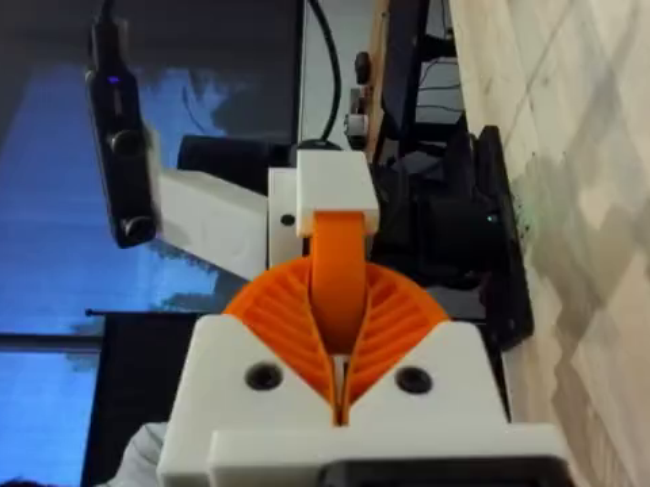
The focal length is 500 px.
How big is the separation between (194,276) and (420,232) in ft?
6.03

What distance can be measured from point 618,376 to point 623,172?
11.6 centimetres

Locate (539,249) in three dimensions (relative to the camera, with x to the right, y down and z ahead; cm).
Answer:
(16.2, 0.5, 37.4)

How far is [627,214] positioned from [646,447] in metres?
0.12

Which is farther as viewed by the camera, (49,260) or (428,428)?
(49,260)

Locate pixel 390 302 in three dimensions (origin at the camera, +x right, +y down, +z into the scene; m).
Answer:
(0.022, 0.020, 0.169)

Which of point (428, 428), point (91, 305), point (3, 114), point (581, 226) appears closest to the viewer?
point (428, 428)

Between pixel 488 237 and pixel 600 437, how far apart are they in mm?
176

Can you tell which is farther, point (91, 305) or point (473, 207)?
point (91, 305)

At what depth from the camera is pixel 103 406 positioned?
1.57 metres

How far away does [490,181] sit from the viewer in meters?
0.44

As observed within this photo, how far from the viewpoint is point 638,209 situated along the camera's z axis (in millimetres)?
267

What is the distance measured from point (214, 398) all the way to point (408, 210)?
0.29 m

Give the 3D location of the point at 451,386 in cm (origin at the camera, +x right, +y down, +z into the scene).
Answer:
(3.5, 3.9, 13.7)

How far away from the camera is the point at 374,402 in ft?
0.43

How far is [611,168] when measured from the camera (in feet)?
0.95

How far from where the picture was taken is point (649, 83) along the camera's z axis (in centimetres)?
26.2

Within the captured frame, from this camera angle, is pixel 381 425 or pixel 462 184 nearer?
pixel 381 425

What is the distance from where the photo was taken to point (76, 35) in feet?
8.31

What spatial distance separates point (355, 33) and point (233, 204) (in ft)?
8.11

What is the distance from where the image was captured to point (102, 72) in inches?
11.42

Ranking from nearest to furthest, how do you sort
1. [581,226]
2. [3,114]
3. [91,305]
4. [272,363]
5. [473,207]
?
1. [272,363]
2. [581,226]
3. [473,207]
4. [91,305]
5. [3,114]

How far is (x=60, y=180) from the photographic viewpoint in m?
2.25
